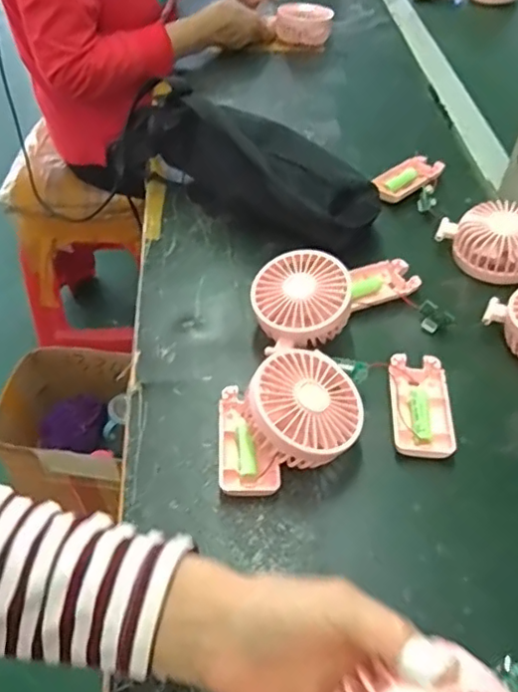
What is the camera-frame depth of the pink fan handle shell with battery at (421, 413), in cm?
48.9
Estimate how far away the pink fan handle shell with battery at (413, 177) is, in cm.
69.4
